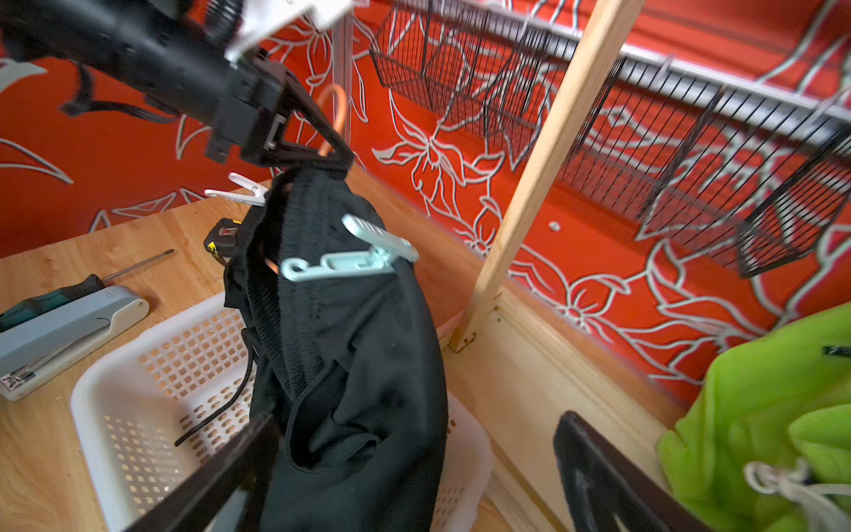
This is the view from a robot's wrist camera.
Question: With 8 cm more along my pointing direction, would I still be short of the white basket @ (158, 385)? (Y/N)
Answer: Y

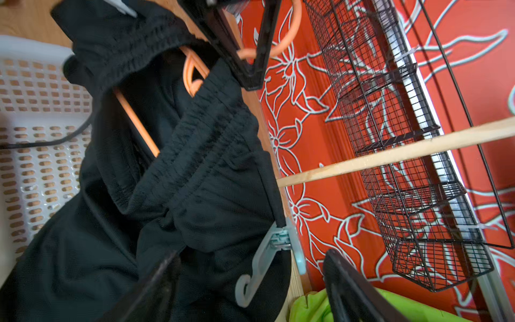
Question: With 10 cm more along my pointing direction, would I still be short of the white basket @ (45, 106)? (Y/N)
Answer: Y

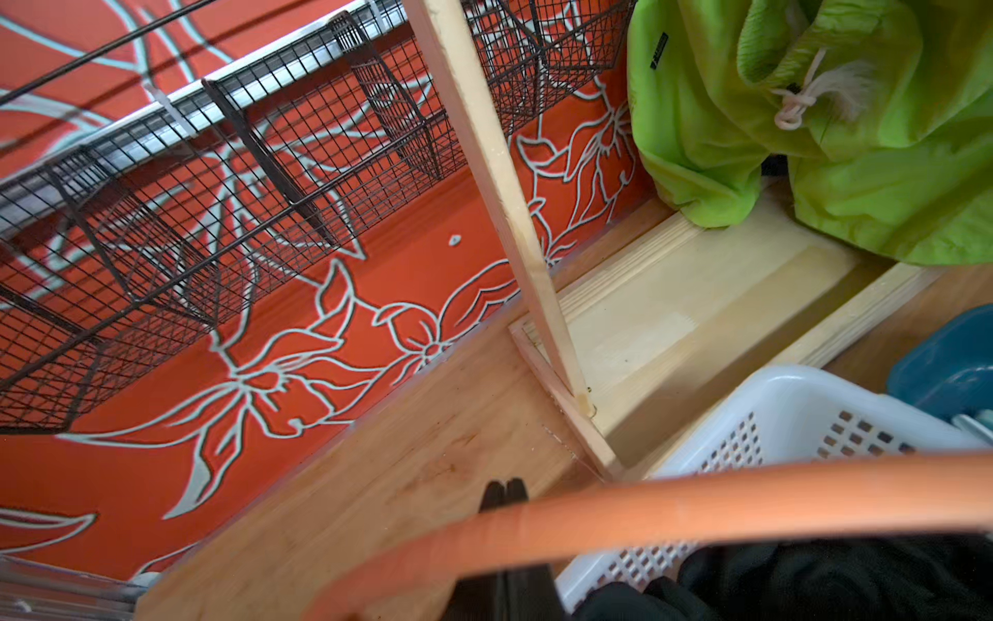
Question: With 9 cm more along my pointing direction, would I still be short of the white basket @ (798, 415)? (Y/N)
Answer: Y

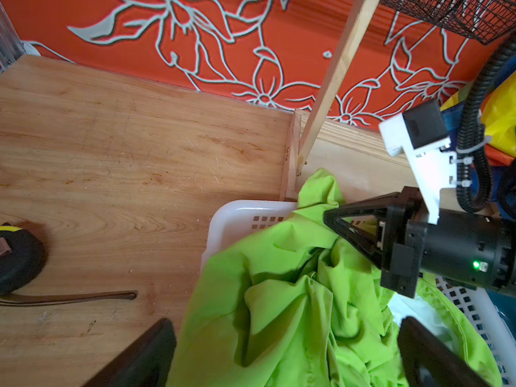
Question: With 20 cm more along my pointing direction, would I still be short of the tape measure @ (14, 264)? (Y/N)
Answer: N

